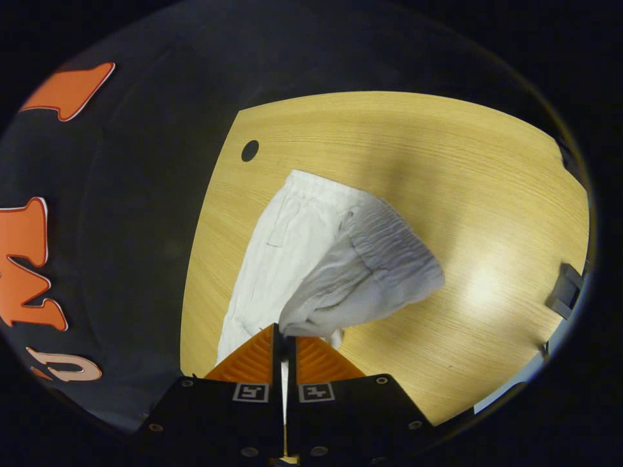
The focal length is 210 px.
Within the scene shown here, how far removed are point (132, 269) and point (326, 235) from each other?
0.52m

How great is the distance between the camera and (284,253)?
0.30 meters

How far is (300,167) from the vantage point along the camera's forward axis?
0.32 m

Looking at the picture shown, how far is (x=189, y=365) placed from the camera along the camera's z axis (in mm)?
517

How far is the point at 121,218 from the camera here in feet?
1.12

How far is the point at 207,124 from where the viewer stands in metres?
0.43

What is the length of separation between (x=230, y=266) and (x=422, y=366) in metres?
0.40

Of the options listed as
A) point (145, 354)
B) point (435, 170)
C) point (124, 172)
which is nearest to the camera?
point (435, 170)

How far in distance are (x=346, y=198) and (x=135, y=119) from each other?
496 millimetres

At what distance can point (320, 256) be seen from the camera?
264 millimetres

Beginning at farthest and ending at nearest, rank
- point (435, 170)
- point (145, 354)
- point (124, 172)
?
point (145, 354)
point (124, 172)
point (435, 170)

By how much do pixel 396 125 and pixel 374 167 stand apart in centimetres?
8.2

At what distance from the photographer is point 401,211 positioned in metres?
0.22

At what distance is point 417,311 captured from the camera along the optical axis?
0.633ft

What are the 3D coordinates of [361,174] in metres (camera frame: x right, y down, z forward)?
(0.068, -0.088, 0.258)

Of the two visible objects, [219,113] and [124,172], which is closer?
[124,172]

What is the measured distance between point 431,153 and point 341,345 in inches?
11.67

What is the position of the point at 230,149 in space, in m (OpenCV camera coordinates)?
(-0.205, -0.254, 0.473)

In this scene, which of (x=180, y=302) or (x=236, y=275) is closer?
(x=236, y=275)

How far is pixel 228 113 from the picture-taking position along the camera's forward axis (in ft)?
1.52

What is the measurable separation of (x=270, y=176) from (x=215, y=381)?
1.187 ft

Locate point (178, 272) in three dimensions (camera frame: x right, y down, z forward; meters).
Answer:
(-0.391, 0.133, 0.515)
